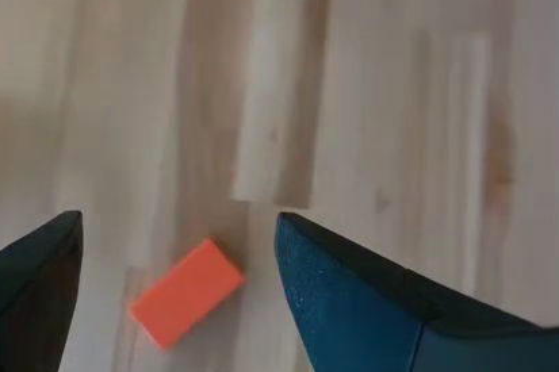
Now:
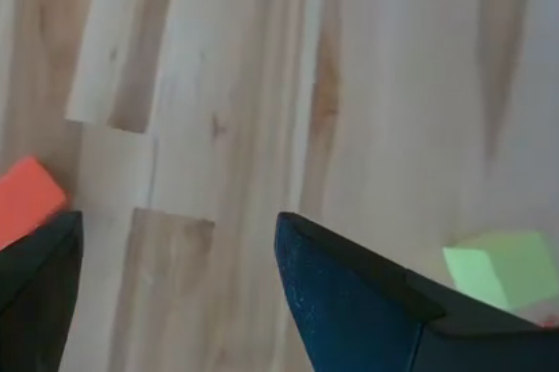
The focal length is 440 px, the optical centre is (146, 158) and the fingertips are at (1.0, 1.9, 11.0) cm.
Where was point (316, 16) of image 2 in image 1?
[481, 82]
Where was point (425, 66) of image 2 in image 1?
out of view
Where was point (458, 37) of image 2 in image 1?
out of view
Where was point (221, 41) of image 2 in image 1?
[379, 113]
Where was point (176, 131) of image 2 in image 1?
[340, 206]
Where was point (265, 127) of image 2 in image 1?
[433, 199]
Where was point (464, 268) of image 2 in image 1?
out of view
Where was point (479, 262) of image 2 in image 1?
out of view
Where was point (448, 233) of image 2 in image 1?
out of view
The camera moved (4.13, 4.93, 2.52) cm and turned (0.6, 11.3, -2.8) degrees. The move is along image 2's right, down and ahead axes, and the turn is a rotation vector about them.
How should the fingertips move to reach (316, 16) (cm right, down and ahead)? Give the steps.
Match in image 1: (481, 82)
Lens distortion: small
Corrected for the turn = (481, 82) rotated by (-0.6, -11.3, 2.8) degrees = (363, 108)
Parallax in y = 108 - 16 = 92 px
Pixels from centre = 108 - 158 = -50 px
Depth = (focal length * move down - pixels from centre * move ahead) / parallax = (440 * 4.93 - (-50) * 2.52) / 92 = (2169.2 - (-126)) / 92 = 2295.2 / 92 = 24.9 cm
Right of the camera = (x - centre x) * depth / focal length = (316 - 146) * 24.9 / 440 = 9.6 cm
Down from the camera = (y - centre y) * depth / focal length = (16 - 158) * 24.9 / 440 = -8.0 cm
From the fingertips = (right, down, depth) - fingertips = (9.6, -8.0, 24.9) - (1.0, 1.9, 11.0) = (8.6, -9.9, 13.9) cm
Is that point where the fingertips would close? no
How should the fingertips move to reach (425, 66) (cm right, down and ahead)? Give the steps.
Match in image 1: out of view, so can't triangulate
Depth: about 25.4 cm
Right of the camera: about 16.3 cm
Down from the camera: about -5.3 cm
From the fingertips = (right, down, depth) - fingertips = (16.3, -5.3, 25.4) - (1.0, 1.9, 11.0) = (15.3, -7.2, 14.4) cm
Is that point where the fingertips would close? no
